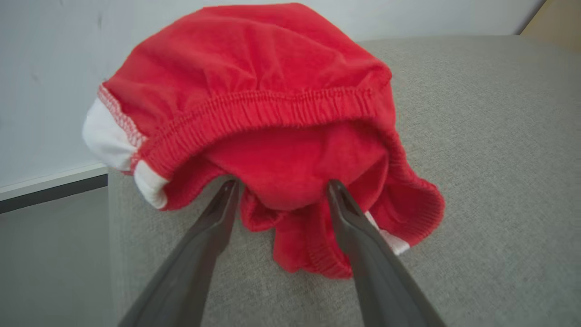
I need to know: is the spot at (490, 136) over 6.8 centimeters from the camera? Answer yes or no. -> Yes.
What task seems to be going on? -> The gripper seems to be handling a piece of clothing, perhaps to pick it up or fold it.
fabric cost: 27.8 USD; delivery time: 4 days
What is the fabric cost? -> The fabric cost is 27.8 USD.
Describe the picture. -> Two dark gripper fingers reach towards a crumpled red garment with white parts, on a grey surface beside a pale wall.
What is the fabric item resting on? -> The red and white garment is on a grey surface.
